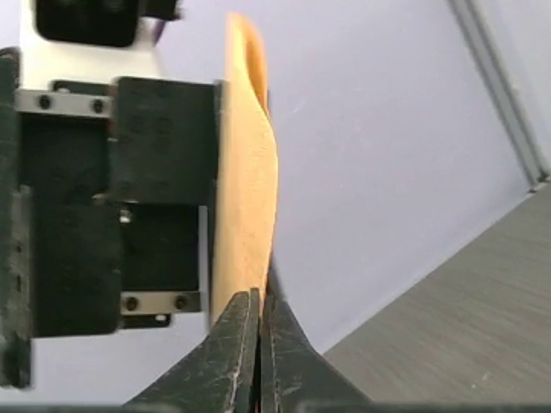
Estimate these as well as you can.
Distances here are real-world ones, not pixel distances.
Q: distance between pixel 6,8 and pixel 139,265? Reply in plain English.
About 61.1 cm.
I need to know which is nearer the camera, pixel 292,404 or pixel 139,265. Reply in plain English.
That's pixel 292,404.
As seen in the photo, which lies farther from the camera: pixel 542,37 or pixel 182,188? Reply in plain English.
Pixel 542,37 is further away.
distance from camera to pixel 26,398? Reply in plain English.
It's roughly 77.6 cm from the lens.
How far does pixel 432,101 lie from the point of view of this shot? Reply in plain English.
It's roughly 92.5 cm from the lens.
